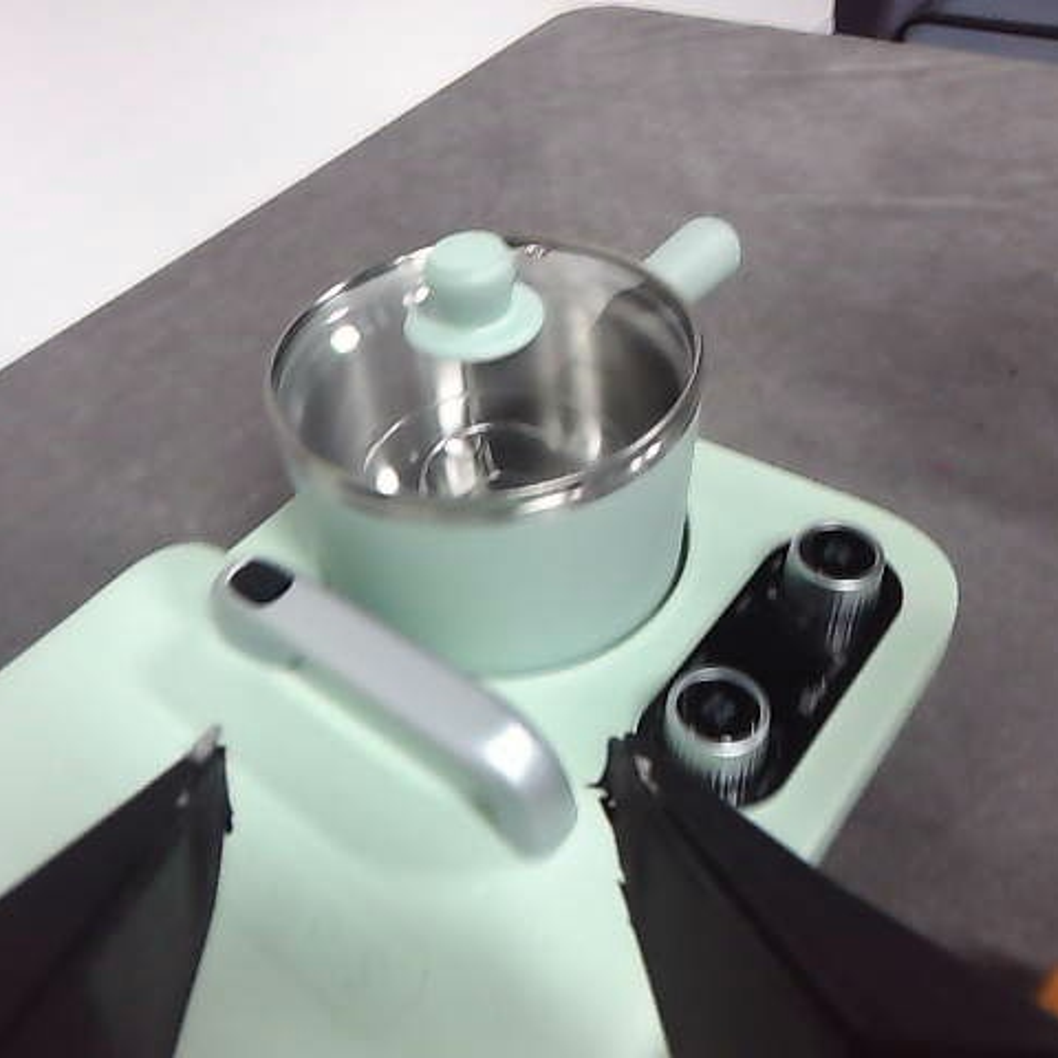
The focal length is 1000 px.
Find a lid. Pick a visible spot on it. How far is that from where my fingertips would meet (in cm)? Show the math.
Where the fingertips would meet: pixel (425, 770), depth ≈ 12.3 cm
Lid: pixel (560, 369), depth ≈ 37.7 cm
Ahead = object depth - fingertip depth = 37.7 - 12.3 = 25.4 cm
Right of the fingertips ≈ 5.3 cm
Down from the fingertips ≈ -9.0 cm
Distance = √(ahead² + right² + down²) = √(25.4² + 5.3² + (-9.0)²) = 27.5 cm
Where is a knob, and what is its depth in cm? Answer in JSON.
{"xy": [717, 706], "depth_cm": 33.1}
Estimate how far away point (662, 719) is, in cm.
34.4
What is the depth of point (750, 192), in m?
0.70
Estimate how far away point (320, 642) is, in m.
0.32
